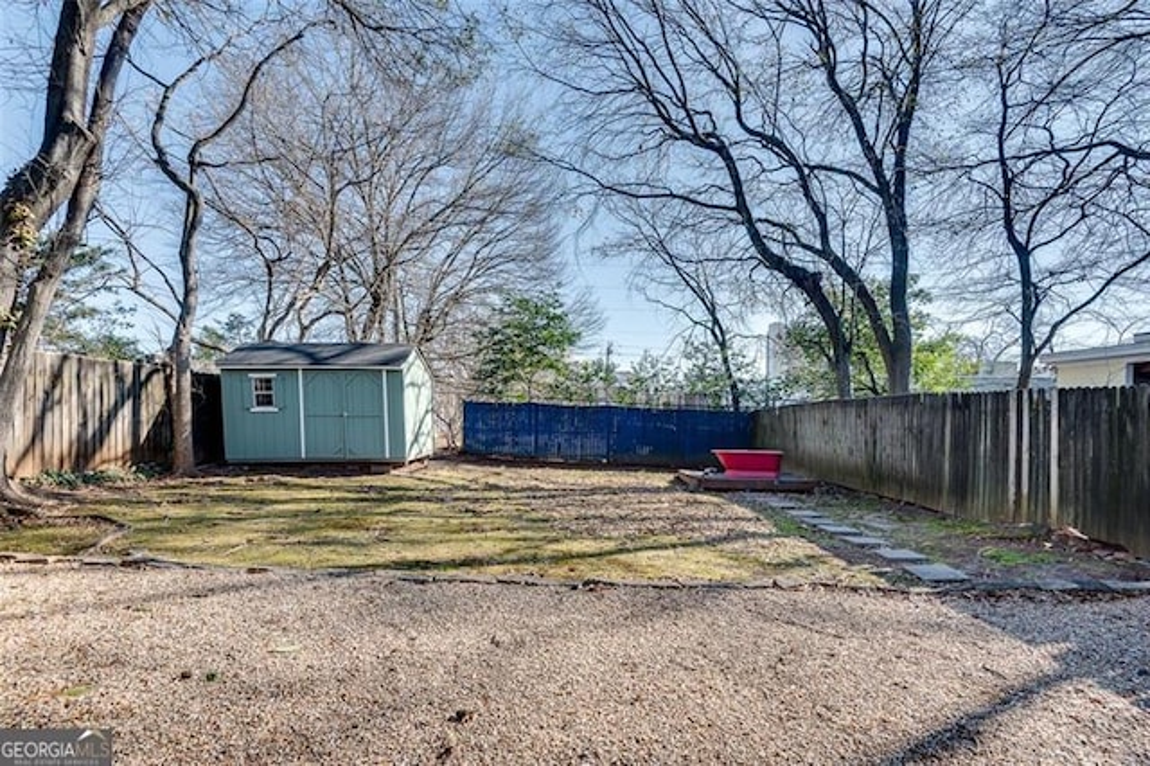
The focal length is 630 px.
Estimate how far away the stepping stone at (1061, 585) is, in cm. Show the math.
Edge pixels: (1039, 584), (1079, 584)
Actual size ~ 24.8 cm
Apparent size = 1079 - 1039 = 40 px
Distance from the camera = focal length * actual size / apparent size = 630 * 24.8 / 40 = 390.6 cm
